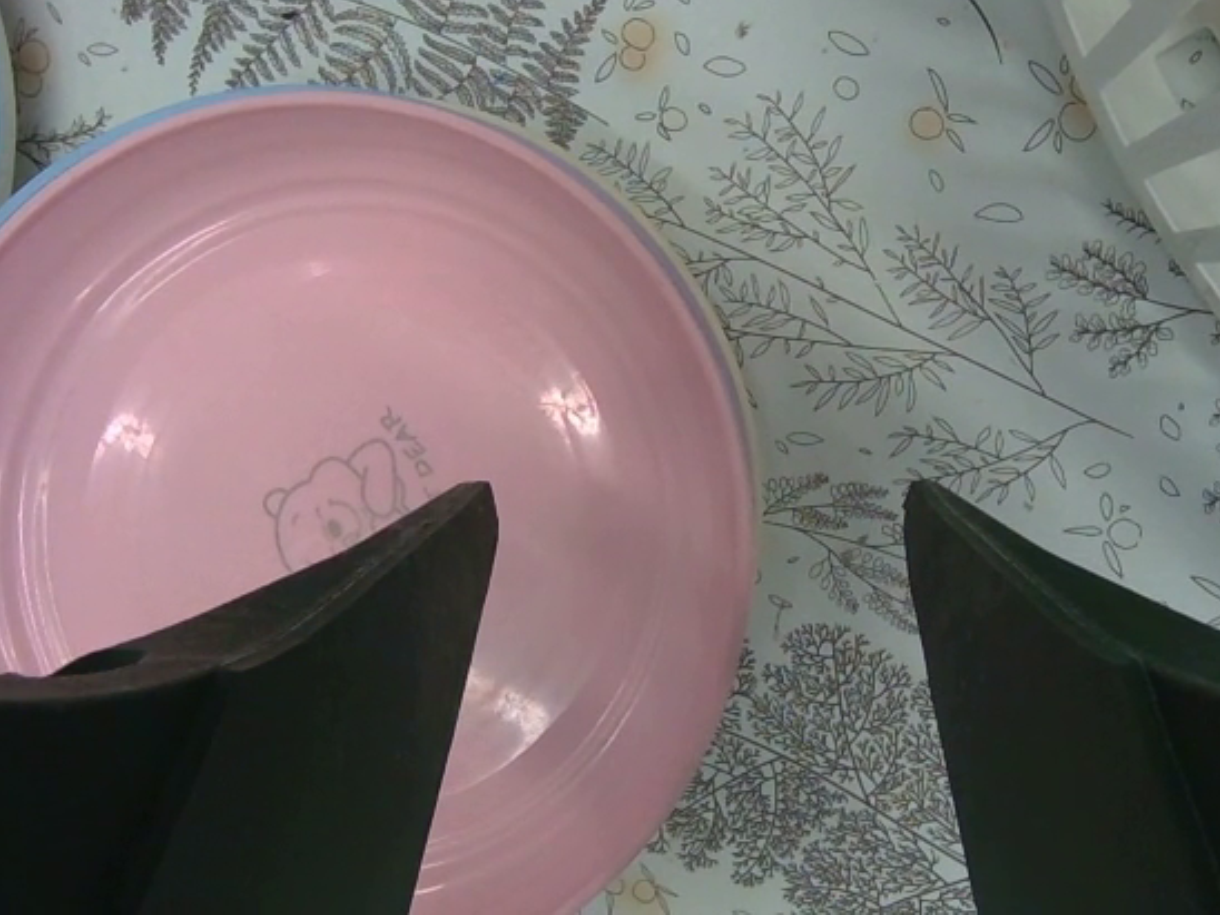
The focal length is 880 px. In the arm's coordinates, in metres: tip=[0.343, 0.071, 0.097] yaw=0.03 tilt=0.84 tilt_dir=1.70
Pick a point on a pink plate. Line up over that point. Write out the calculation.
Pink plate: pixel (326, 381)
Where the gripper would land: (718, 473)
Error right in the image ≈ -0.098 m
Error up in the image ≈ 0.019 m
Image right, in the arm's axes = (cos(yaw), sin(yaw)) = (cos(0.03), sin(0.03)) = (1.000, 0.030)
Image up, in the arm's axes = (-sin(yaw), cos(yaw)) = (-0.030, 1.000)
Move = error right × image right + error up × image up = -0.098 × (1.000, 0.030) + 0.019 × (-0.030, 1.000) = (-0.099, 0.016) m
Target = tip + move = (0.343, 0.071) + (-0.099, 0.016) = (0.244, 0.087) m
Distance to move = √((-0.099)² + 0.016²) = 0.100 m
Lined up to begin with (within 0.02 m)? 0.100 ≥ 0.02, so no
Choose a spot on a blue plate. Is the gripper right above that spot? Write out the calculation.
Blue plate: pixel (143, 125)
Where the gripper would land: (718, 473)
Error right in the image ≈ -0.131 m
Error up in the image ≈ 0.078 m
Image right, in the arm's axes = (cos(yaw), sin(yaw)) = (cos(0.03), sin(0.03)) = (1.000, 0.030)
Image up, in the arm's axes = (-sin(yaw), cos(yaw)) = (-0.030, 1.000)
Move = error right × image right + error up × image up = -0.131 × (1.000, 0.030) + 0.078 × (-0.030, 1.000) = (-0.133, 0.074) m
Target = tip + move = (0.343, 0.071) + (-0.133, 0.074) = (0.210, 0.145) m
Distance to move = √((-0.133)² + 0.074²) = 0.152 m
Lined up (within 0.02 m)? 0.152 ≥ 0.02, so no
